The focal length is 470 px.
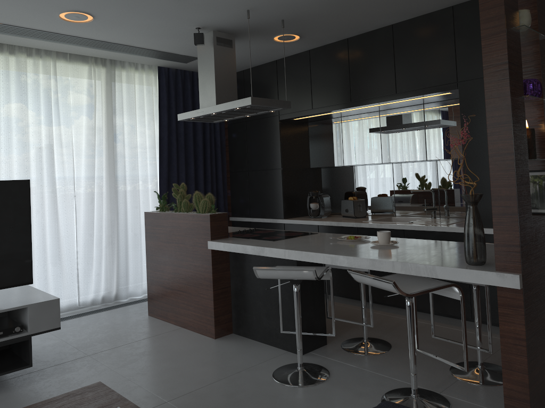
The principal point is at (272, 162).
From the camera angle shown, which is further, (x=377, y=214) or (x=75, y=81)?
(x=377, y=214)

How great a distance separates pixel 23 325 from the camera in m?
2.92

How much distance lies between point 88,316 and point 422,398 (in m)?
3.20

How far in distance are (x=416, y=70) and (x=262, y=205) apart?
2354mm

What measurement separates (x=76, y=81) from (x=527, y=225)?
4.25 m

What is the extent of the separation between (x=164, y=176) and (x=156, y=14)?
213 cm

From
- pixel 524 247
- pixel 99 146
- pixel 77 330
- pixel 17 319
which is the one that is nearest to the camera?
pixel 524 247

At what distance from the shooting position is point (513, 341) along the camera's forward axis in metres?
2.05

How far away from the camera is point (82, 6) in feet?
11.4

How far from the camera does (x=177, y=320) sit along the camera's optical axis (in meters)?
4.01

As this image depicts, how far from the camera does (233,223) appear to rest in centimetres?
586

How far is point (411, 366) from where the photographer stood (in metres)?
2.48

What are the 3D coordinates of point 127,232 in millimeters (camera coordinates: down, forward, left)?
(763, 5058, 1560)

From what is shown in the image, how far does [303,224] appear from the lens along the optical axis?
16.4ft

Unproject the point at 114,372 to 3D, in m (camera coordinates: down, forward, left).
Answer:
(1.38, 3.08, 1.03)

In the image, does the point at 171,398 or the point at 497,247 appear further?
the point at 171,398

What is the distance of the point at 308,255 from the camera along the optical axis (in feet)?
9.43

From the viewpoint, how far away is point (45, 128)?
14.9 ft

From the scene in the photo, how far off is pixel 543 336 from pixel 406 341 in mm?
1347

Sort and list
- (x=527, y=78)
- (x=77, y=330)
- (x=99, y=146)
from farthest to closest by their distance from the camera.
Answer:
(x=99, y=146)
(x=77, y=330)
(x=527, y=78)

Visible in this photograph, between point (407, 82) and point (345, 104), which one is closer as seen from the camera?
point (407, 82)

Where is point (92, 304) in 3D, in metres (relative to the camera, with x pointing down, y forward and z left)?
(1.44, 4.76, 1.82)

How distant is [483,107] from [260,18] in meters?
1.91
